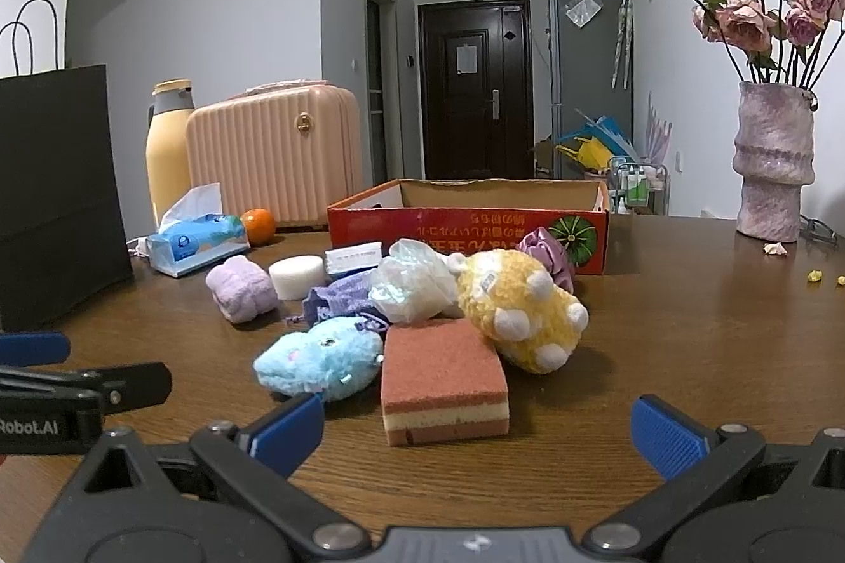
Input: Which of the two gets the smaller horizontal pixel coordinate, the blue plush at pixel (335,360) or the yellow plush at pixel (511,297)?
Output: The blue plush
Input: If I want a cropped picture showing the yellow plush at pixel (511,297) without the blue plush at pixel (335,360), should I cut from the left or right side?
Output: Left
